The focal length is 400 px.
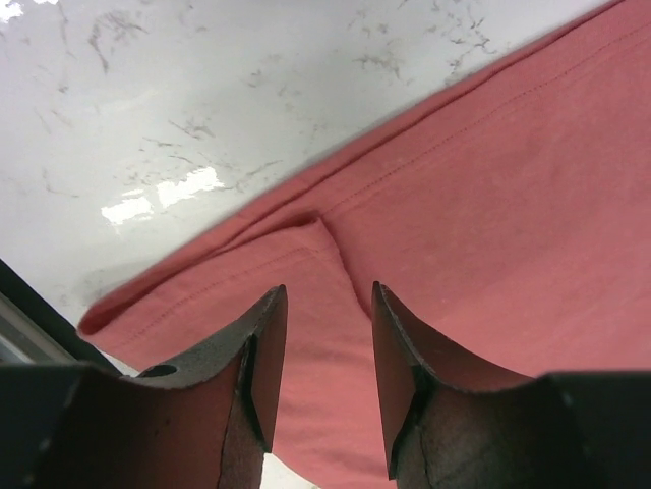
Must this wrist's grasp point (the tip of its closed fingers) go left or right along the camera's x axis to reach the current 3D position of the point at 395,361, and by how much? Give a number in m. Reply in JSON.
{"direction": "right", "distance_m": 0.017}

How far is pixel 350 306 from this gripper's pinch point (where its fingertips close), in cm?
7.2

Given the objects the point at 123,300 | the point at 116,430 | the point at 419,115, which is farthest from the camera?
the point at 123,300

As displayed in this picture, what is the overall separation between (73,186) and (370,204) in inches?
4.92

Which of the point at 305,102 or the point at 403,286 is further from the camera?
the point at 403,286

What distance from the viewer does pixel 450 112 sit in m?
0.17

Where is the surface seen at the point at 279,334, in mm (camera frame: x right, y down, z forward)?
(-16, 28, 126)

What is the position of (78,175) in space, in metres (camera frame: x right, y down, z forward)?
(-0.100, -0.028, 0.157)

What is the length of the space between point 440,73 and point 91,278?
179 millimetres

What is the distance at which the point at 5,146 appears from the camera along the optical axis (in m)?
0.15

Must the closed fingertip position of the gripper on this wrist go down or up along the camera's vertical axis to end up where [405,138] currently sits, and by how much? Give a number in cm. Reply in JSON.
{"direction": "up", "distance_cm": 6.5}

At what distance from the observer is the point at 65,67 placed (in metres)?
0.14

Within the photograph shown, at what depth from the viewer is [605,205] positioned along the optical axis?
21.5 cm

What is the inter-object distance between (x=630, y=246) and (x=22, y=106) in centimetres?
30.9

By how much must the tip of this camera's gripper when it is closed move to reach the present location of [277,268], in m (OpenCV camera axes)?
(-0.025, -0.008, 0.046)

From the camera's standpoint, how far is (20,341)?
0.20 metres

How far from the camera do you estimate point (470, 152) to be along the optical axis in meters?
0.18

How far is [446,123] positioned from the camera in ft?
0.56

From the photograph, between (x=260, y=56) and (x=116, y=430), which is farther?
(x=260, y=56)

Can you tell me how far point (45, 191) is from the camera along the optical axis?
15.7cm

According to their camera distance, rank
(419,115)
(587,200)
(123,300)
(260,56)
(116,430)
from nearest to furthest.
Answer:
1. (116,430)
2. (260,56)
3. (419,115)
4. (123,300)
5. (587,200)

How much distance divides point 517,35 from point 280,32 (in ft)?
0.31

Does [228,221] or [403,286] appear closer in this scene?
[228,221]

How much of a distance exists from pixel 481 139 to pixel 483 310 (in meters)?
0.11

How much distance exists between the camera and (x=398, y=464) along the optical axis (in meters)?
0.09

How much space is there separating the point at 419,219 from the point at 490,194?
0.123 feet

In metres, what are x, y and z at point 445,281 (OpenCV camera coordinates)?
(0.064, 0.020, 0.224)
